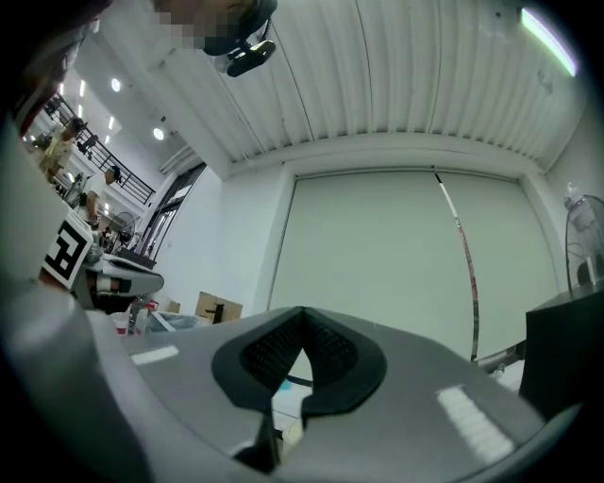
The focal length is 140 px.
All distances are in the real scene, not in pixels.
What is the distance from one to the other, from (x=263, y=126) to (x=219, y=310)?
6.618 ft

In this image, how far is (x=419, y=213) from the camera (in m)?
1.08

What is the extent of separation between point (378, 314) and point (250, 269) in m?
1.05

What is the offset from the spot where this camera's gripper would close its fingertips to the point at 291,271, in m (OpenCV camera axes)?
(-0.097, 0.255, 1.125)

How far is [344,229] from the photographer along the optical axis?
124.9 cm

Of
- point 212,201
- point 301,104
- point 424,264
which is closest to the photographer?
point 424,264

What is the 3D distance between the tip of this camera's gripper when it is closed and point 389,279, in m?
1.10

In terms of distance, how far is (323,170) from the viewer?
5.396 feet

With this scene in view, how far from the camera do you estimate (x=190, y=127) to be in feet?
4.17

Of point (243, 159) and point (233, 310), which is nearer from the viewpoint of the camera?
point (233, 310)

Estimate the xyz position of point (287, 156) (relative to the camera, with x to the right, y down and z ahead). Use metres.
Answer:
(-0.197, -1.019, 1.657)

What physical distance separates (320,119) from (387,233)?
142.2cm

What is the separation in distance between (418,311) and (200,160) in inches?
252.46

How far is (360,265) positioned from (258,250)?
2.838 ft

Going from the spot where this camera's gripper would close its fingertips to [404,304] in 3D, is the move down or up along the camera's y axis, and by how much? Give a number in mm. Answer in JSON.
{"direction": "down", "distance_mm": 435}

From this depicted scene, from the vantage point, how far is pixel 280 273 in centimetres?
125.3

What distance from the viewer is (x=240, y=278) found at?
1.12 meters

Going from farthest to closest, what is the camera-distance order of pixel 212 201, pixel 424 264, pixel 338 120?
pixel 212 201 > pixel 338 120 > pixel 424 264

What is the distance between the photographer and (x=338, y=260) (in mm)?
1144

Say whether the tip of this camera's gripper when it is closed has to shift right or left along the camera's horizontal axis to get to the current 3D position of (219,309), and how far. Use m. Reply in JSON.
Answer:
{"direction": "left", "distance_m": 0.643}

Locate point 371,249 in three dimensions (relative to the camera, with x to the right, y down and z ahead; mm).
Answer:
(560, 107, 1095)

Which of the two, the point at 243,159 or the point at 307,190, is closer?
the point at 307,190

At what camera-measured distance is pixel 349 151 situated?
1.43m

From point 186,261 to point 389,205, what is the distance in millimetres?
2403

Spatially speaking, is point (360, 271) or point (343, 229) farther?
point (343, 229)

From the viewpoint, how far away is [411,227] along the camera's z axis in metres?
1.05

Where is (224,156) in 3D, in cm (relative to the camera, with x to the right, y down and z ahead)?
(-121.9, -124.5, 186.6)
